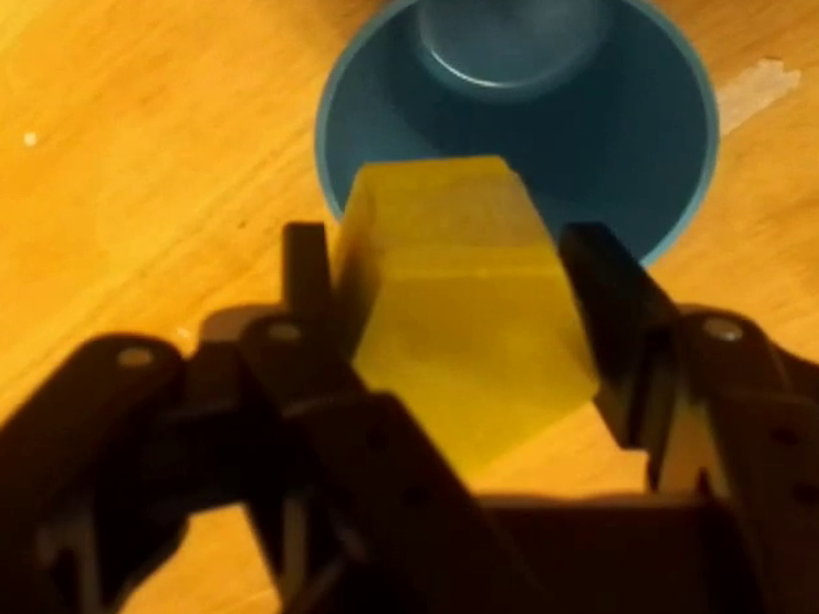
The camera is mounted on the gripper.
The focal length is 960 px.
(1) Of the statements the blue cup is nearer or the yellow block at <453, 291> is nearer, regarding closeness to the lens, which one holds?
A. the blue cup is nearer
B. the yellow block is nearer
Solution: B. the yellow block is nearer
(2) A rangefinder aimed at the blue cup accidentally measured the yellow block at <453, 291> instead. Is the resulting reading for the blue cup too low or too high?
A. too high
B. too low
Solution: B. too low
